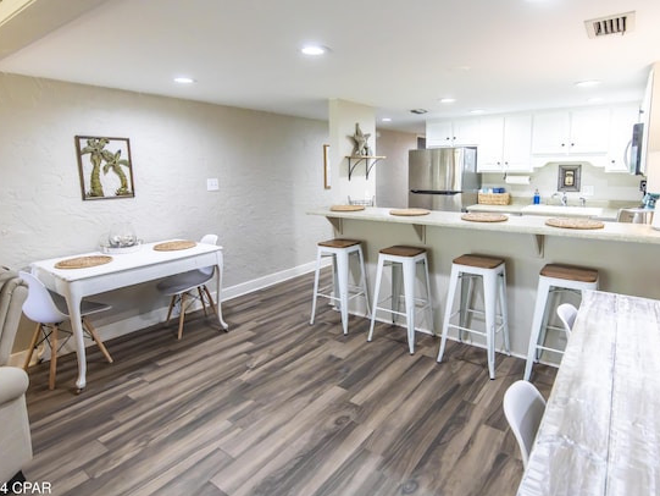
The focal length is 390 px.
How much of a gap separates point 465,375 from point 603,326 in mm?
1298

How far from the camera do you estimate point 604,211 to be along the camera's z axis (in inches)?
170

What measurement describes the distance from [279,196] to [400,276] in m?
2.08

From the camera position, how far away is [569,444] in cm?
84

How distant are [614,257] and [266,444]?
239 centimetres

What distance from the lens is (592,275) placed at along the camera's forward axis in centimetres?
231

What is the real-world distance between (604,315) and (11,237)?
370 cm

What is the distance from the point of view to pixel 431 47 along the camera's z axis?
7.22 ft

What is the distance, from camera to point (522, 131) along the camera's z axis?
4.76 meters

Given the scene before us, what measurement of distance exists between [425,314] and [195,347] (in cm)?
194

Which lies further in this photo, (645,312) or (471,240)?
(471,240)

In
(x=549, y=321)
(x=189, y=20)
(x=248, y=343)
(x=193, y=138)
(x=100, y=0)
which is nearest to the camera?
(x=100, y=0)

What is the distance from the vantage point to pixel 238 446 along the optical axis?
2070mm

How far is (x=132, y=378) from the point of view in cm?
284

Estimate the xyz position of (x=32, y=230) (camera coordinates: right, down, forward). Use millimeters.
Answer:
(-2187, -130, 3051)

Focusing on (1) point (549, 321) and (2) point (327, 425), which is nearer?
(2) point (327, 425)

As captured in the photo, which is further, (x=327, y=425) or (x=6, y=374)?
(x=327, y=425)

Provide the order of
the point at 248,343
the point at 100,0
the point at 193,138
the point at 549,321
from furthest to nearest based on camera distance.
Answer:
the point at 193,138 → the point at 248,343 → the point at 549,321 → the point at 100,0

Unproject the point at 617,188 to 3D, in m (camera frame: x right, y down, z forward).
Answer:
(3.41, -0.70, 4.46)

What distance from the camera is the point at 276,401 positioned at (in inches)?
96.7

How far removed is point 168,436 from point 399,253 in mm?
1953

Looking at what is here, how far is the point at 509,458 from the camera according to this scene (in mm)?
1858

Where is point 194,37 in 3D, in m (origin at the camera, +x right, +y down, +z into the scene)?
(-0.69, -1.09, 2.09)
